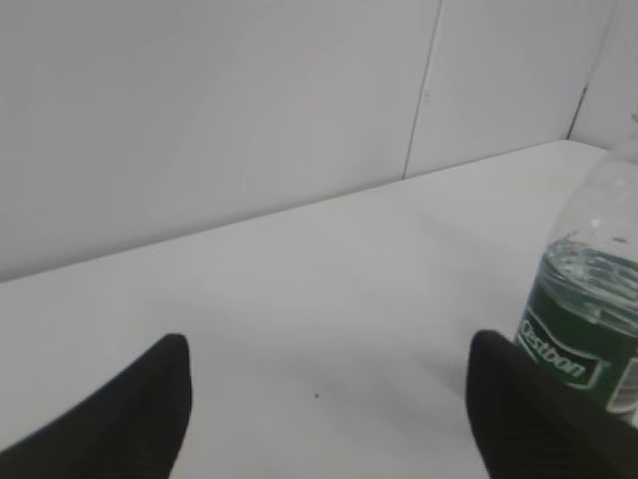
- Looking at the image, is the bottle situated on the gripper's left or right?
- Right
